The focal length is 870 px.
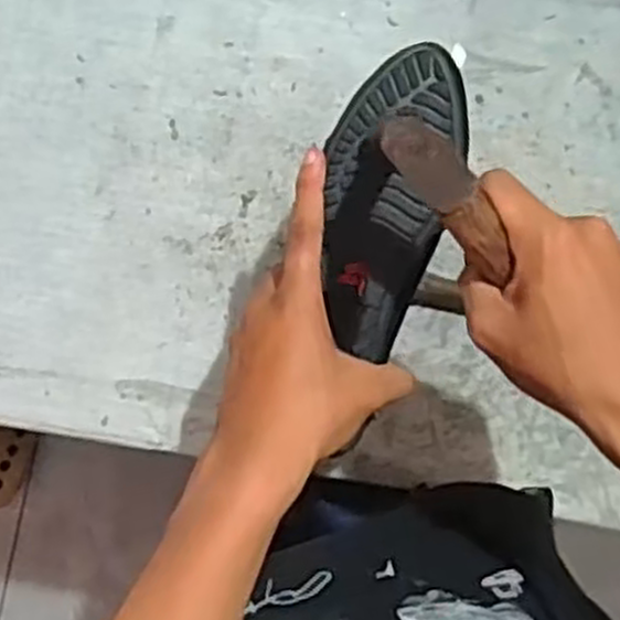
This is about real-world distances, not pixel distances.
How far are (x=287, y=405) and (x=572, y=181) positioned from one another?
0.377 meters

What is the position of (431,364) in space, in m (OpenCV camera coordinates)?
(0.092, 0.040, 0.690)

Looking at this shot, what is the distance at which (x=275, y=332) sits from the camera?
0.482m

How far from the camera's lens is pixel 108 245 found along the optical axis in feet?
2.220

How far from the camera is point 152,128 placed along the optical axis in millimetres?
688

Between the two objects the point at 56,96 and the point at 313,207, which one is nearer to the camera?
the point at 313,207

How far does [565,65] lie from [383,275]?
33.5 cm

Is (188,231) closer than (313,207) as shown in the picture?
No

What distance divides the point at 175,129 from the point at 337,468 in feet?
0.952

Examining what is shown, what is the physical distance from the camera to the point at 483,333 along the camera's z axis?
438 mm

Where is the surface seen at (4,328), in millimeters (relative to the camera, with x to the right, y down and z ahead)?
(-233, 14, 658)

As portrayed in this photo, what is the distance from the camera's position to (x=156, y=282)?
676 mm

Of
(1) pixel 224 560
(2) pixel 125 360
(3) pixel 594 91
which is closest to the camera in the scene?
(1) pixel 224 560

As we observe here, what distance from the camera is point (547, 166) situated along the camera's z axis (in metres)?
0.720

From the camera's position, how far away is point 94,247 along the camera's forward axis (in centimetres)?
67.6

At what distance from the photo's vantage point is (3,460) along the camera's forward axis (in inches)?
52.36

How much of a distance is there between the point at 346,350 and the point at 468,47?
341mm

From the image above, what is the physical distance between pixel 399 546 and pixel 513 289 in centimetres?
22.2

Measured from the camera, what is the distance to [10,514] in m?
1.389

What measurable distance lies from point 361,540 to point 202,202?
10.84 inches

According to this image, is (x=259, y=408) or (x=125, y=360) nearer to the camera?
(x=259, y=408)

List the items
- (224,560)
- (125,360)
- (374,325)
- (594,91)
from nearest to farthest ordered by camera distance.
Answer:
(224,560)
(374,325)
(125,360)
(594,91)

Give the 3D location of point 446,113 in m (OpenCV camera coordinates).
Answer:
(0.078, -0.113, 0.498)
